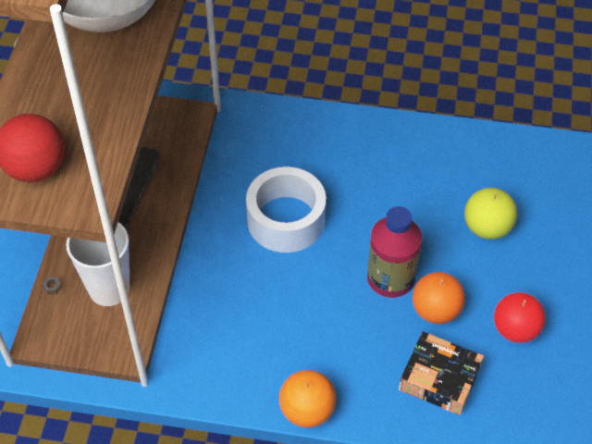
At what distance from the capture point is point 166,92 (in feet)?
5.176

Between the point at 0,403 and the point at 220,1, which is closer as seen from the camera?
the point at 0,403

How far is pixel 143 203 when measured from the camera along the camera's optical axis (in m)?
1.447

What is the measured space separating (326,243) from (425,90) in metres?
1.411

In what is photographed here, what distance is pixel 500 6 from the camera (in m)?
2.937

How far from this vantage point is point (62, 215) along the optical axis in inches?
42.31

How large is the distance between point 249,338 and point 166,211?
21.1 cm

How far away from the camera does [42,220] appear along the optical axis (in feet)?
3.513

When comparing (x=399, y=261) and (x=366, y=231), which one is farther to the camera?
(x=366, y=231)

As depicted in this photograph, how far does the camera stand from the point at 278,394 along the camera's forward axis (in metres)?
1.304

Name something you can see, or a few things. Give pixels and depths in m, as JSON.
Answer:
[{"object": "cup", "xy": [104, 275], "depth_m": 1.285}]

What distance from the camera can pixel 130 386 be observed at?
131.1cm

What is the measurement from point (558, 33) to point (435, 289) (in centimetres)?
173.5

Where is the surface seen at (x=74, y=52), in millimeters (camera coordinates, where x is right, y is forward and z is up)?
(-239, 1200, 183)

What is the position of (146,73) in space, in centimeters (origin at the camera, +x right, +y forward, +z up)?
(-15.9, 118.2, 15.8)

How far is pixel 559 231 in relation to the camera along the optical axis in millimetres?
1440

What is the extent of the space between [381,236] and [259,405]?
24.4 centimetres

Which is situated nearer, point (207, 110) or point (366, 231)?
point (366, 231)
